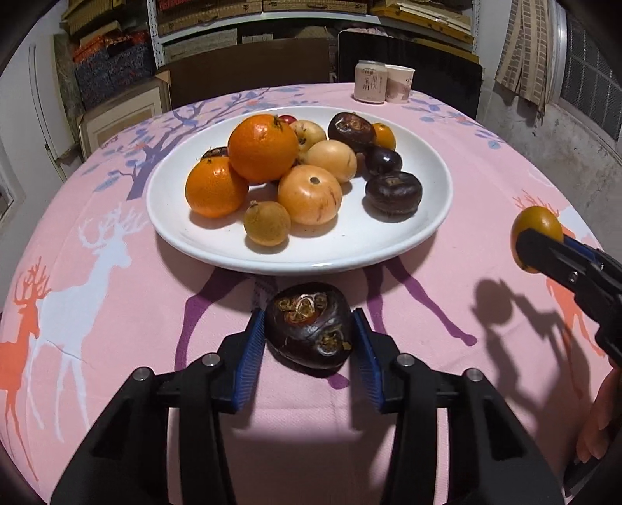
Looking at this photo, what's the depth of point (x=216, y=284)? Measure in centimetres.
14.3cm
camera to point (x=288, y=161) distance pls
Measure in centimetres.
14.1cm
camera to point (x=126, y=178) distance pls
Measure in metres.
0.238m
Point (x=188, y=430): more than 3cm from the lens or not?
yes
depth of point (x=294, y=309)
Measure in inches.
4.4in
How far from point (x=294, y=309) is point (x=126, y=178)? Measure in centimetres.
29.4cm
